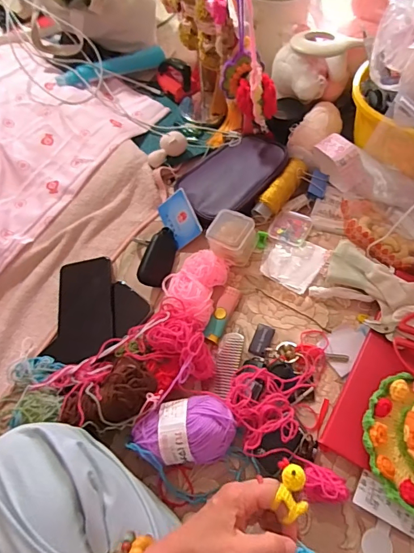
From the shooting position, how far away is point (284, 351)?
1.790 feet

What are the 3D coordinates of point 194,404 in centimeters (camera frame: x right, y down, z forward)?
(-1.2, 14.6, 48.9)

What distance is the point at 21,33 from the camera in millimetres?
890

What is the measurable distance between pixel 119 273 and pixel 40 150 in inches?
10.67

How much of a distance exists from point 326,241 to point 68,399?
405 millimetres

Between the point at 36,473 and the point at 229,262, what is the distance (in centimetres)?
33.6

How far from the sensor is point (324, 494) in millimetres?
450

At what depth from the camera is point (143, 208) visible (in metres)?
0.673

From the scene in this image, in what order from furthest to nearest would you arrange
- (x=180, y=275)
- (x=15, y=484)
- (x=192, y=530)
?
(x=180, y=275)
(x=15, y=484)
(x=192, y=530)

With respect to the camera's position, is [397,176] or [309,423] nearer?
[309,423]

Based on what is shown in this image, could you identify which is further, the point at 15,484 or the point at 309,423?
the point at 309,423

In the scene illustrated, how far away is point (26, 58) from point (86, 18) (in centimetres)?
17.0

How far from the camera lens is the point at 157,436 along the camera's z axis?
1.557 ft

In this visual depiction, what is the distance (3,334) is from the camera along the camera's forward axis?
0.602m

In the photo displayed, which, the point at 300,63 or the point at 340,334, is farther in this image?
the point at 300,63

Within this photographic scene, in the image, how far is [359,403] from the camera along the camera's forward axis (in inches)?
19.45

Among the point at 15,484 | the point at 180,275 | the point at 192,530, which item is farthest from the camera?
the point at 180,275

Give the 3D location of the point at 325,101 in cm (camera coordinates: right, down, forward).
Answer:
(20.3, -29.8, 67.3)

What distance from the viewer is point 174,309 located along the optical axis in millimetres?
549

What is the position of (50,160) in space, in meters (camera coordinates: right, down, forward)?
(-0.261, -0.197, 0.716)

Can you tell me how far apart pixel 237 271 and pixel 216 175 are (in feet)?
0.553

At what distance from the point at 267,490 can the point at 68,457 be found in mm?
186

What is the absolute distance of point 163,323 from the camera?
1.741ft
